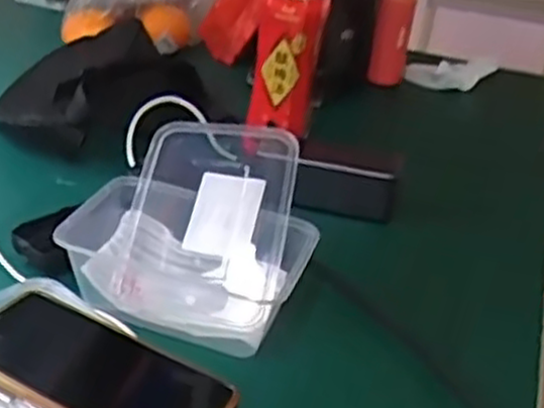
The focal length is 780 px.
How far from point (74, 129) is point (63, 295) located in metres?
0.285

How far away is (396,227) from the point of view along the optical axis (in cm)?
75.9

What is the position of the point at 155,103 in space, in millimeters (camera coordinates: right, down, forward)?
(-115, -99, 769)

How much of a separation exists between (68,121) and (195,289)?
0.897 ft

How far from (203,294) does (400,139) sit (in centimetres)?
63.3

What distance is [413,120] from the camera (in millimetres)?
1133

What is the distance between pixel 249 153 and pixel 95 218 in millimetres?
182

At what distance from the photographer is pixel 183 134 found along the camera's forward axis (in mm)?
651

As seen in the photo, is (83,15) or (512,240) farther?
(83,15)

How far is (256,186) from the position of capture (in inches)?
24.13

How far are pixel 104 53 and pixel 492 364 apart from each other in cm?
63.8

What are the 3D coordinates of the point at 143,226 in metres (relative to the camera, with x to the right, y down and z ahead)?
(-0.105, 0.018, 0.631)

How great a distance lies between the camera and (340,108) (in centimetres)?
103.6

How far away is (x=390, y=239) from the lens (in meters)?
0.760

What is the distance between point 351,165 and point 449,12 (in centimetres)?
186.8

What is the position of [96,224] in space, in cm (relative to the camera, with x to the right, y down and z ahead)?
(-14.3, 1.7, 62.6)

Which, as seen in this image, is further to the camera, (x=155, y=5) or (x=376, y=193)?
(x=155, y=5)

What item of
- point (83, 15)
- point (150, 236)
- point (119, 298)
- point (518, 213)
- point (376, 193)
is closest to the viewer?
point (119, 298)

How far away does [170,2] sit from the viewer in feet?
3.642

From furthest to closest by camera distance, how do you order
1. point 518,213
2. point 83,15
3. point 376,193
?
point 83,15 > point 518,213 > point 376,193

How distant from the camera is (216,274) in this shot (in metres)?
0.583

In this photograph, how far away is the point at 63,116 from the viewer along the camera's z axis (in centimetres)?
75.9

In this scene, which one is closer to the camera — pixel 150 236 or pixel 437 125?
pixel 150 236
